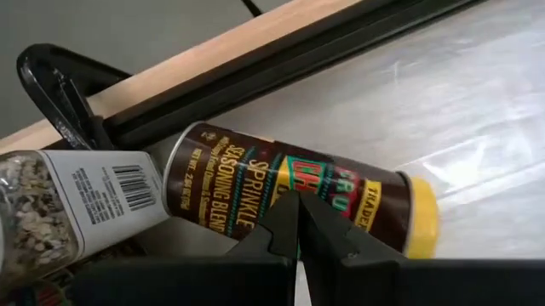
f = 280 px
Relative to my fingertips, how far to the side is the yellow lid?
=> 0.042 metres to the right, approximately.
